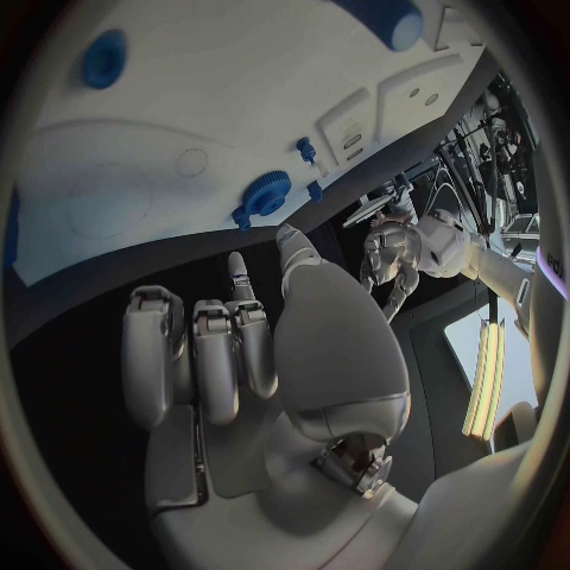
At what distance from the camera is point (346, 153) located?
0.166 m

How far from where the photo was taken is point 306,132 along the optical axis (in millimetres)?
117

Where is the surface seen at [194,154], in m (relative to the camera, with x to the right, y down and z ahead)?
(-0.056, -0.068, 0.082)

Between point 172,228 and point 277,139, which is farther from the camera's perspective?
point 172,228

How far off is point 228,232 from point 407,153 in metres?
0.444

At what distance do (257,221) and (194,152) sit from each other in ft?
0.598

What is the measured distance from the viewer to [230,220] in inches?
7.97

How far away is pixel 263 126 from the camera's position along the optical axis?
0.092 metres

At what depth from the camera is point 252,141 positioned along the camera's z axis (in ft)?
0.331

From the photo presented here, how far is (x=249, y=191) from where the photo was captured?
0.508 feet

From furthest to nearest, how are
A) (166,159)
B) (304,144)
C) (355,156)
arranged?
1. (355,156)
2. (304,144)
3. (166,159)

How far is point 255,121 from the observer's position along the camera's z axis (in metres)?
0.085

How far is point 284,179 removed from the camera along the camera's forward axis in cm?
15.6

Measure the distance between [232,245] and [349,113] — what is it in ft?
0.918

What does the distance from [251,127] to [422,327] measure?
284.9 centimetres

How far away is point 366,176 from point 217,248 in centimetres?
36.9

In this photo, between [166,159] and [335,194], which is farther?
[335,194]

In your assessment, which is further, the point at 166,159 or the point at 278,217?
the point at 278,217

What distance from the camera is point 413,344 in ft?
5.574

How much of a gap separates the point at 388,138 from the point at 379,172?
0.211m

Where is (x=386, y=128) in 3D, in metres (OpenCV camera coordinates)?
(0.133, -0.157, 0.138)

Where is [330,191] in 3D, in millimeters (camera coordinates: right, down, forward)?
(110, -166, 321)

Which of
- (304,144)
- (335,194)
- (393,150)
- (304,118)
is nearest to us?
(304,118)
